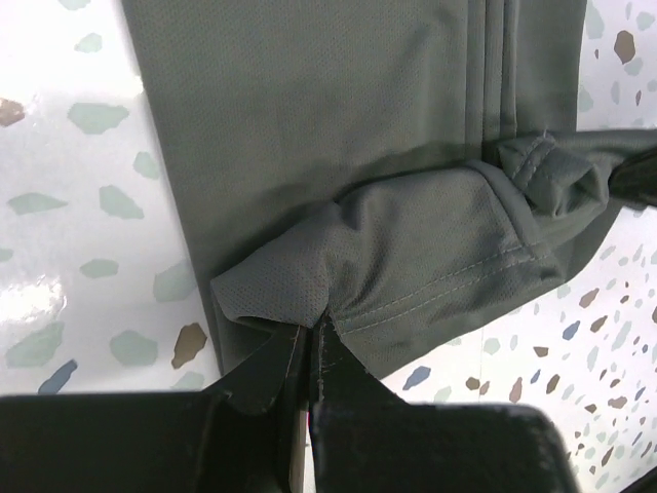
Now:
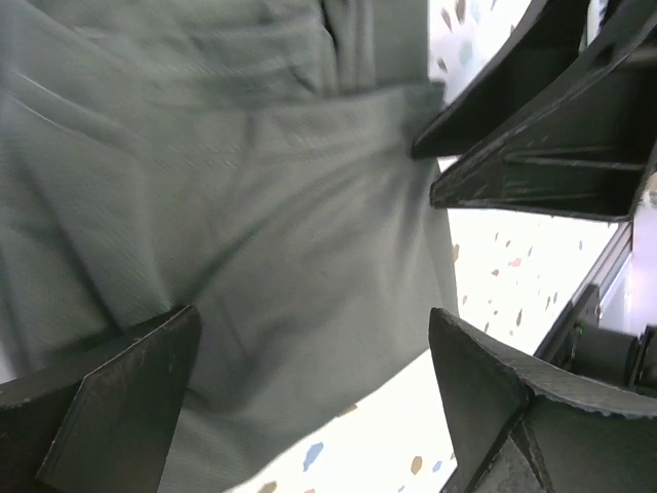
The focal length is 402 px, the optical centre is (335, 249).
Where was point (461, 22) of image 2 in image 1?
hidden
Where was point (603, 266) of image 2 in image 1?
out of view
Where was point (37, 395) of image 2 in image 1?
on the gripper
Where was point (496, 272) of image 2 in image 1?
[592, 408]
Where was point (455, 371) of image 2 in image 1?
on the gripper
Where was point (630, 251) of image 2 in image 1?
out of view
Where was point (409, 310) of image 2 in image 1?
hidden
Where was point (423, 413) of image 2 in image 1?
out of view
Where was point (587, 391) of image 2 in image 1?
on the gripper
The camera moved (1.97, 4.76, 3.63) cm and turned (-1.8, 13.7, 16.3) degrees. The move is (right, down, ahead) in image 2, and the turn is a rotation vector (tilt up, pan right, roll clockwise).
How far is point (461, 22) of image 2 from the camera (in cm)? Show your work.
In image 1: hidden, so can't triangulate
Depth: about 25.9 cm
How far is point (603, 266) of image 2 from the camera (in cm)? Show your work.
In image 1: out of view, so can't triangulate
Depth: about 56.3 cm
